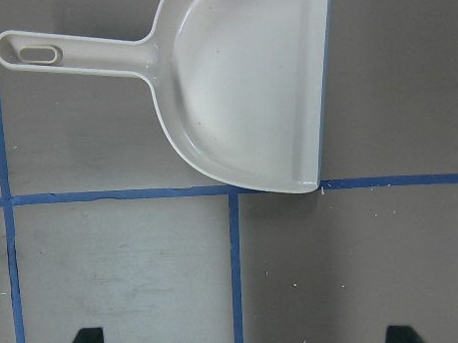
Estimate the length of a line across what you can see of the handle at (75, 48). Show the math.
Actual size ~ 3.1 cm
Endpoints: (74, 72), (76, 36)
Size in the image = sqrt((76 - 74)**2 + (72 - 36)**2) = 36 px
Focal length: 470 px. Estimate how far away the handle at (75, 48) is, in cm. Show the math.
Depth = focal length * actual size / size in the image = 470 * 3.1 / 36 = 40.5 cm
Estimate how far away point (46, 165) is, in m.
0.488
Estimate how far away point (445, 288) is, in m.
0.491
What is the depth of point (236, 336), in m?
0.506
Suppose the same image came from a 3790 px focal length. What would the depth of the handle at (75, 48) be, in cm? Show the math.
Depth = focal length * actual size / size in the image = 3790 * 3.1 / 36 = 326.4 cm
